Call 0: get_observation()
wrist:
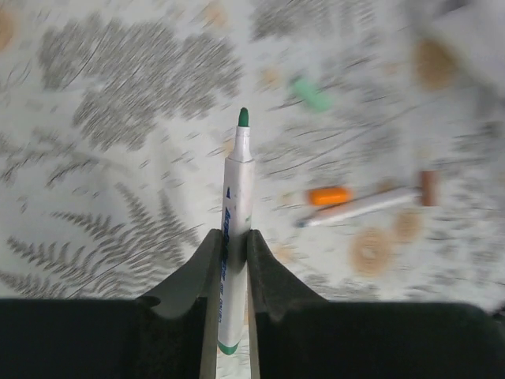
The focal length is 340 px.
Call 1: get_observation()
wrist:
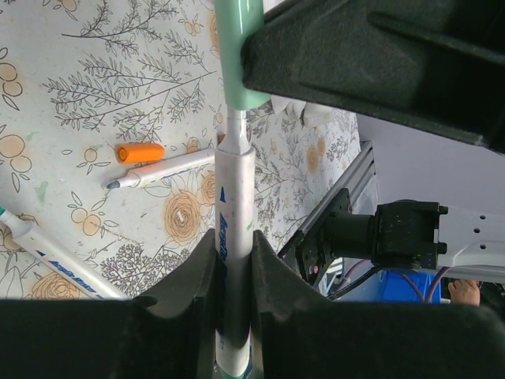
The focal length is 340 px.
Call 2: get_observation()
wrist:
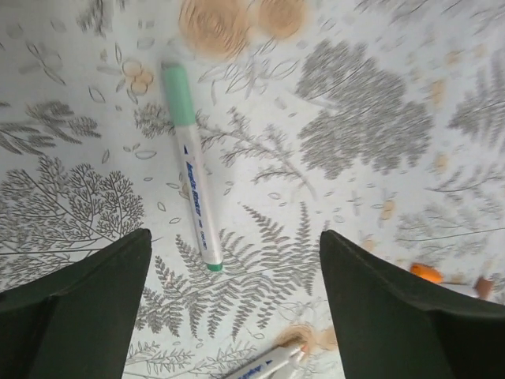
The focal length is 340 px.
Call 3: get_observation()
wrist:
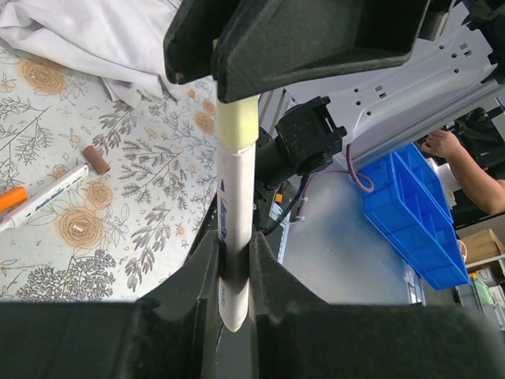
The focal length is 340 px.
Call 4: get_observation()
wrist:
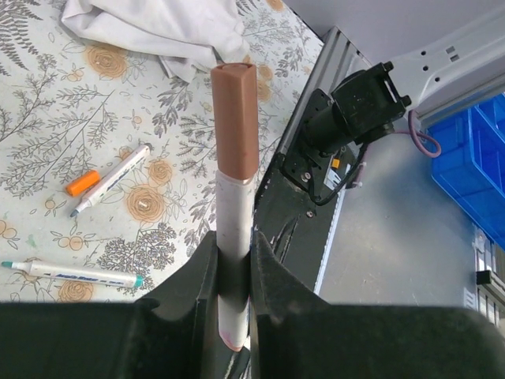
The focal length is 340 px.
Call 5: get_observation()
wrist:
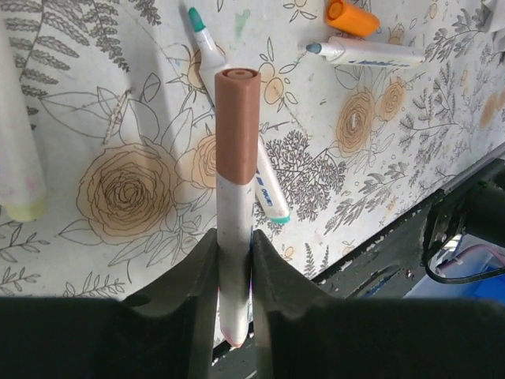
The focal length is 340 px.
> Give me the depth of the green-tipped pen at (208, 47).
12.2 centimeters
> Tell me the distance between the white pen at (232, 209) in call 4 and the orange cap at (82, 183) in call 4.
25.8 centimeters
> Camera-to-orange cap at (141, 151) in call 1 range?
22.1 centimeters
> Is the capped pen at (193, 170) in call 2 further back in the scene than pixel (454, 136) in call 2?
no
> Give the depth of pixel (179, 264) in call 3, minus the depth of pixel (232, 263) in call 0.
22.1 centimeters
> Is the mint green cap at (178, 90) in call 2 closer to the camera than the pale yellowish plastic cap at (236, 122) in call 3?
no
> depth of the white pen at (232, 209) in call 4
10.3 centimeters
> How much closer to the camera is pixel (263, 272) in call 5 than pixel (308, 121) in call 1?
35.0 centimeters
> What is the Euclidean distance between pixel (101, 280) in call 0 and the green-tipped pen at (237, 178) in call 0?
13.8 centimeters
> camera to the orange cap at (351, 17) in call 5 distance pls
16.5 centimeters
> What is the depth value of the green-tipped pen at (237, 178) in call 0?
13.7 centimeters
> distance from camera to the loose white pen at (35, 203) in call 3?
27.6 centimeters
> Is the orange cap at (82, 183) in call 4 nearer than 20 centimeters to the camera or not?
no
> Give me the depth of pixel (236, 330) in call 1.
11.3 centimeters
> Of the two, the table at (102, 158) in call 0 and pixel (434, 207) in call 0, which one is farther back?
pixel (434, 207) in call 0
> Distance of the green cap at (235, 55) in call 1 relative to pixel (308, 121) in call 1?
37.2 centimeters
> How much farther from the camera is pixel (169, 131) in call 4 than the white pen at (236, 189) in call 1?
29.6 centimeters
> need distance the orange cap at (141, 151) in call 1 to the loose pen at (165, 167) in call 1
2.3 centimeters
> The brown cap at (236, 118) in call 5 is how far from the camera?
8.7 centimeters
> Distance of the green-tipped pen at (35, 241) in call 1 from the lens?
16.4 centimeters
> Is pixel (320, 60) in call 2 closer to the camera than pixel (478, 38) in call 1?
no
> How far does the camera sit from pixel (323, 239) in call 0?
26.7 centimeters
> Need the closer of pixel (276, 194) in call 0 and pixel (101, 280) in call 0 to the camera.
pixel (101, 280) in call 0
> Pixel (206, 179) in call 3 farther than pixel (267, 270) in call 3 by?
36.1 centimeters
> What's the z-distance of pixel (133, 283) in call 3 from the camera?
31.8 centimeters
